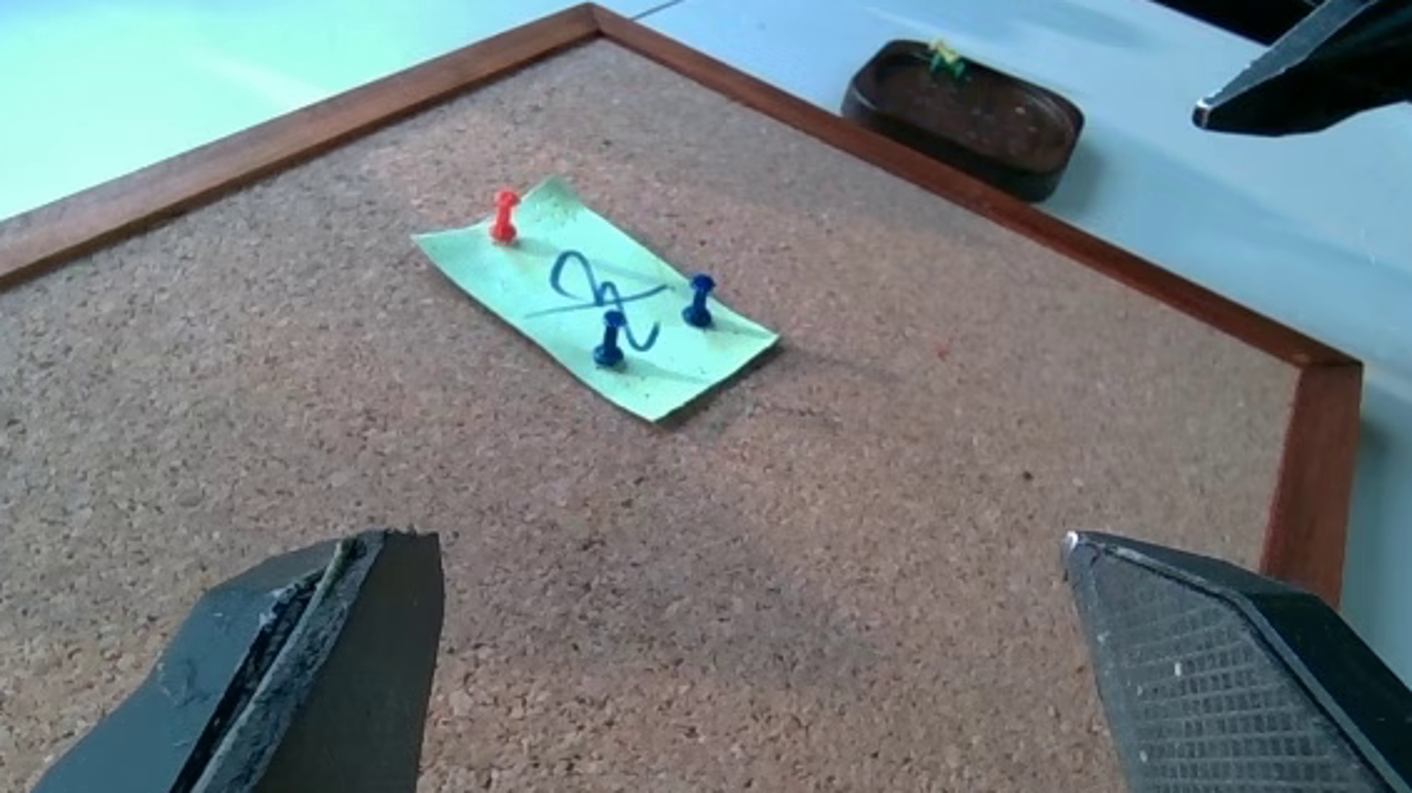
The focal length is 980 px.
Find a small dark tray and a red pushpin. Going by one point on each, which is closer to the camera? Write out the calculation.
Small dark tray: at (966, 115), depth: about 37.6 cm
Red pushpin: at (505, 213), depth: about 25.5 cm
Depths: 25.5 < 37.6
Answer: red pushpin
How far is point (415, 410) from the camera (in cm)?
21.2
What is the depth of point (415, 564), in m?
0.099
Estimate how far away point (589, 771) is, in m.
0.161
